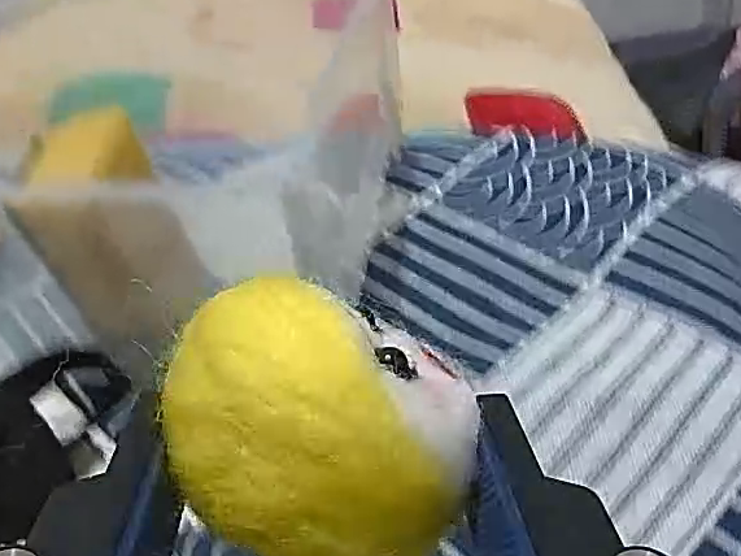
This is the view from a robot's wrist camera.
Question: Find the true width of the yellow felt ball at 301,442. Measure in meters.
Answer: roughly 0.046 m

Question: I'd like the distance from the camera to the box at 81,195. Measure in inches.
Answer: roughly 7.5 in

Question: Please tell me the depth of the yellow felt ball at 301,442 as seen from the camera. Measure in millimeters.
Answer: roughly 99 mm

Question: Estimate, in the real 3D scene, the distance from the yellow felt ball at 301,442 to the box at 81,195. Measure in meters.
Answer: roughly 0.114 m

